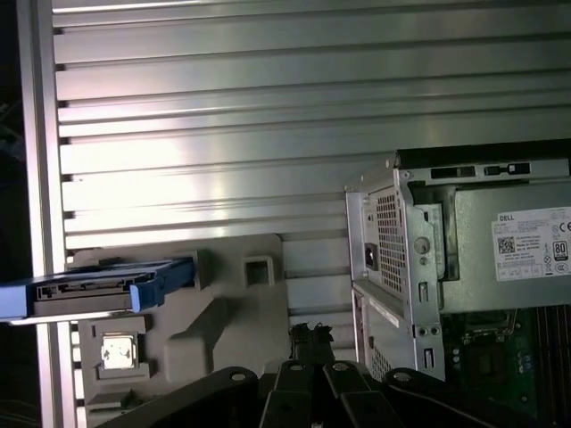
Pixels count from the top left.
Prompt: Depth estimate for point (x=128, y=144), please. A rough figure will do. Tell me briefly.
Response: Its depth is about 0.37 m.

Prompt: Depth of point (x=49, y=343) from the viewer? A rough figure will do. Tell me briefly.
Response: Somewhere near 0.37 m.

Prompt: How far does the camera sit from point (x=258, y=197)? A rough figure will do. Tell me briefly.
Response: 0.37 m from the camera.

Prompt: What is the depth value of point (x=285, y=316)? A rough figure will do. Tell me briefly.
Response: It's 0.37 m away.

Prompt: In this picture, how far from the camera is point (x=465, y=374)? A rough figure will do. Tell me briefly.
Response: About 0.35 m from the camera.

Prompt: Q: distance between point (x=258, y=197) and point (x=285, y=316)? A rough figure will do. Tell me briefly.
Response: My estimate is 0.13 m.

